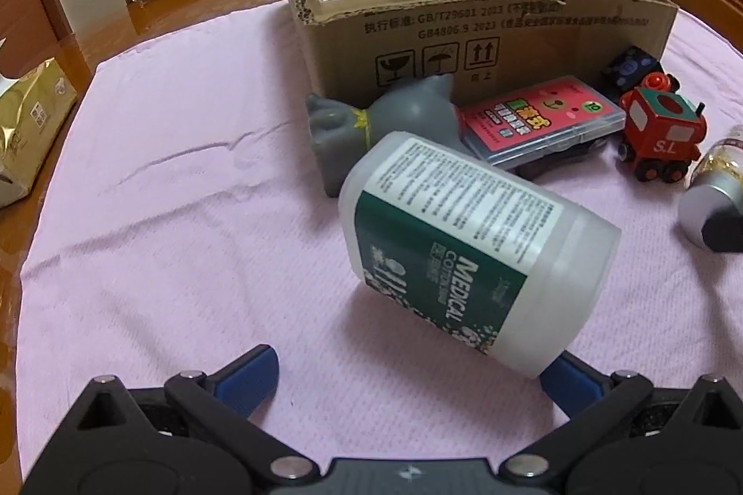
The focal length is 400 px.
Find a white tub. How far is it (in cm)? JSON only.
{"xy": [468, 243], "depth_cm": 10.5}
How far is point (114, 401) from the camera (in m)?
0.070
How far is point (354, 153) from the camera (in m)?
0.173
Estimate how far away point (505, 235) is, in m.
0.103
